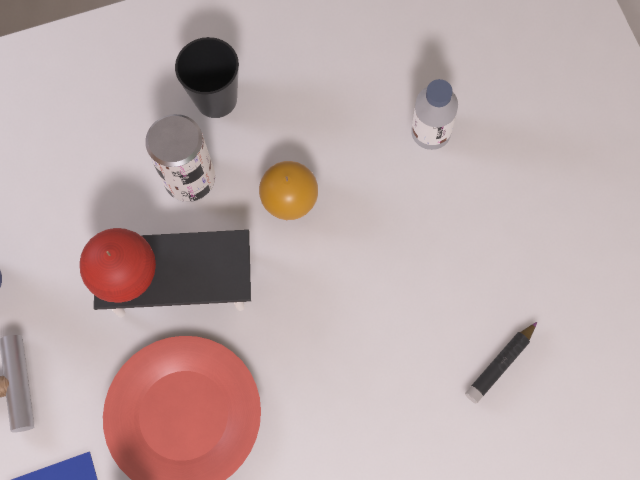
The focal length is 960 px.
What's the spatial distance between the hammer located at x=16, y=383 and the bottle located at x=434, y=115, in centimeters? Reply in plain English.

Around 58.0 centimetres.

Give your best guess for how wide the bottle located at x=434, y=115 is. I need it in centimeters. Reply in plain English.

I'd estimate 5.0 centimetres.

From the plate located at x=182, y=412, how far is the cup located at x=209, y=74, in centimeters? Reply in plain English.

~43.2 centimetres

